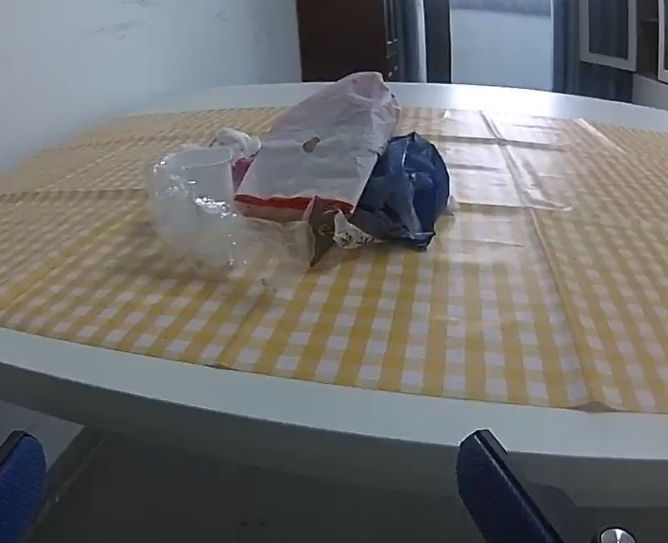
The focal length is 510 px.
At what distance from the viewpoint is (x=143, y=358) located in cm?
26.3

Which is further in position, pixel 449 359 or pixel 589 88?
pixel 589 88

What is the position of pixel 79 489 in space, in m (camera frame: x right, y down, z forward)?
(-0.557, 0.491, 0.968)

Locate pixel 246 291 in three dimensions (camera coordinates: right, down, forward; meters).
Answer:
(-0.057, 0.013, 0.327)

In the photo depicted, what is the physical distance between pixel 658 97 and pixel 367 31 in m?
1.684

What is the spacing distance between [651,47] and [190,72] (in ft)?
8.590

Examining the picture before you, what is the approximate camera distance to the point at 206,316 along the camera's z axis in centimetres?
30.0

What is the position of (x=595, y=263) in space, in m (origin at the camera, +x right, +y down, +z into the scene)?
(0.201, -0.008, 0.354)

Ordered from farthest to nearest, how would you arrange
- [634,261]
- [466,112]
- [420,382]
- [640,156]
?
[466,112], [640,156], [634,261], [420,382]

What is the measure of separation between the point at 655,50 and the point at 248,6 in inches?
90.34

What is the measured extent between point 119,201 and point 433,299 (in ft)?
1.169

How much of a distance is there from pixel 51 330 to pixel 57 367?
0.045m

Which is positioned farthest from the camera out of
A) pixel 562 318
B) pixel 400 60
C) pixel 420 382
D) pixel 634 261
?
pixel 400 60

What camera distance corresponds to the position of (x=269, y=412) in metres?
0.228

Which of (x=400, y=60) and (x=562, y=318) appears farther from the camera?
(x=400, y=60)

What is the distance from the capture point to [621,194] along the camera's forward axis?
1.629ft

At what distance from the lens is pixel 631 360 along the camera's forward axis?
252 mm

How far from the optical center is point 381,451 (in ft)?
0.710

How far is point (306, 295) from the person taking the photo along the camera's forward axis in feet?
1.053

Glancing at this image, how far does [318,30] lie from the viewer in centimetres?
241.2

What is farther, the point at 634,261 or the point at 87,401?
the point at 634,261

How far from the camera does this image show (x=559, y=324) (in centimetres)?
28.5

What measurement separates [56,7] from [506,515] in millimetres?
1140
